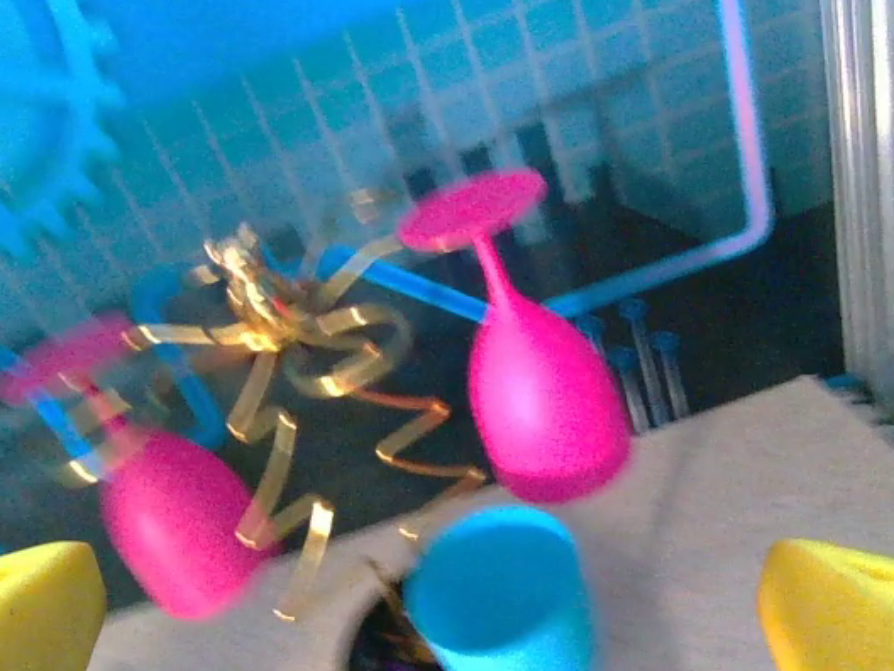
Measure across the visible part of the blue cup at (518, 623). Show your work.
Physical span ≈ 7.5 cm
Endpoints: (432, 649), (590, 602)
Span in pixels = √((590 - 432)² + (649 - 602)²) = 165 px
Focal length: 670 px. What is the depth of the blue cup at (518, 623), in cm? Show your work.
Distance = focal length · physical span / span in pixels = 670 · 7.5 / 165 = 30.5 cm
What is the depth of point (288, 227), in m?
0.49
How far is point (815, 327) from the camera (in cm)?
56.0
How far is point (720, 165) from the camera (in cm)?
49.0
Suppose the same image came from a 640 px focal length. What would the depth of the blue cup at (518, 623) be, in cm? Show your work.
Distance = focal length · physical span / span in pixels = 640 · 7.5 / 165 = 29.1 cm
